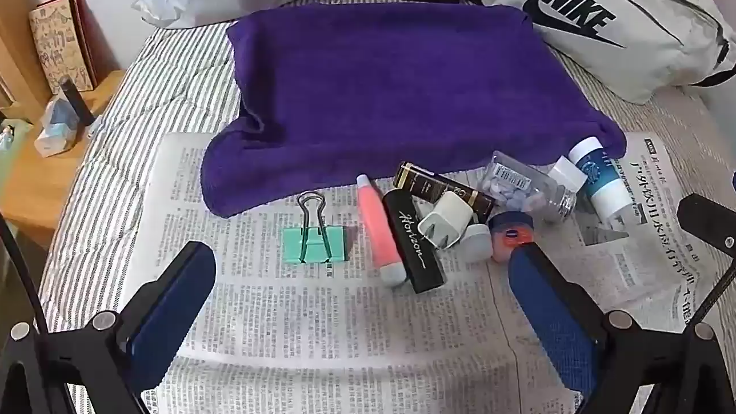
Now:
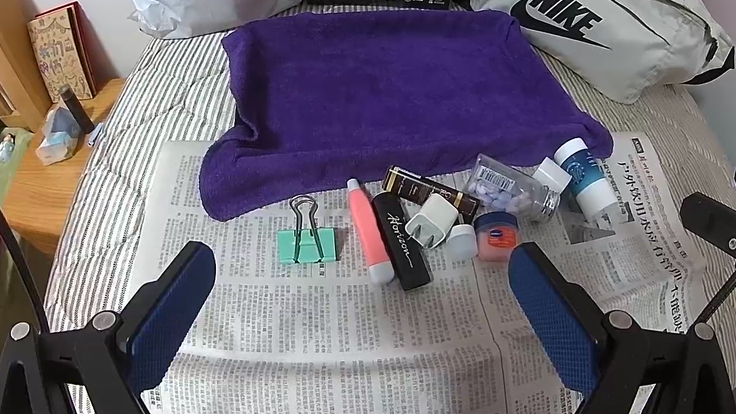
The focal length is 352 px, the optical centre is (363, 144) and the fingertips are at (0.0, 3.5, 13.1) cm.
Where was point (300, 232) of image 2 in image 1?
[307, 230]
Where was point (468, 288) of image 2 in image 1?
[482, 290]
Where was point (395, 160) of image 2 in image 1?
[407, 156]
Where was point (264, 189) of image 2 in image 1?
[270, 184]
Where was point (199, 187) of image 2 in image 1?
[201, 181]
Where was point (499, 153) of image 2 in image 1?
[515, 151]
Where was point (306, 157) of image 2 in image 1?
[313, 151]
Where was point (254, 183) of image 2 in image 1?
[259, 177]
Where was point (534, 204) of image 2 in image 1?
[549, 204]
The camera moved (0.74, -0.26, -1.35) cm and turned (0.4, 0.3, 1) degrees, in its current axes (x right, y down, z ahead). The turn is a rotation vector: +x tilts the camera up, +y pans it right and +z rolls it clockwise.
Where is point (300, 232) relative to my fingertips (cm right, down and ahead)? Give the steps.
Match in image 1: (307, 230)
Lens distortion: small
With the camera's turn undone = (307, 230) rotated by (-0.4, -0.3, -1) degrees = (307, 234)
Disparity in x = 307 − 300 = 7 px, too small to triangulate
Depth ≈ 24.9 cm
Right of the camera ≈ -4.6 cm
Down from the camera ≈ 6.4 cm
Offset = (right, down, depth) − fingertips = (-4.6, 6.4, 24.9) − (0.0, 3.5, 13.1) = (-4.6, 2.9, 11.8) cm
Between the fingers? no
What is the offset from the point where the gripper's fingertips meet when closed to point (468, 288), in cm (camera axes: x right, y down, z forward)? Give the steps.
Match in image 1: (482, 290)
Lens distortion: too large to triangulate
Depth ≈ 23.6 cm
Right of the camera ≈ 7.8 cm
Down from the camera ≈ 10.6 cm
Offset = (right, down, depth) − fingertips = (7.8, 10.6, 23.6) − (0.0, 3.5, 13.1) = (7.8, 7.1, 10.5) cm
Between the fingers? no
